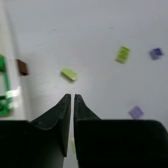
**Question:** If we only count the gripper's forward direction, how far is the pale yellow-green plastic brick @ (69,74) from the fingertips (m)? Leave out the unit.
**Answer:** 0.204

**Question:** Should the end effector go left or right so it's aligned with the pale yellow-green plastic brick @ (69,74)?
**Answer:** left

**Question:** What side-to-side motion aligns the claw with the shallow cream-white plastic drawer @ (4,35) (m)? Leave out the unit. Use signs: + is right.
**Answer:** -0.108

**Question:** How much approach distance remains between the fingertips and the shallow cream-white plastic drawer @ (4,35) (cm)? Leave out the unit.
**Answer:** 11.1

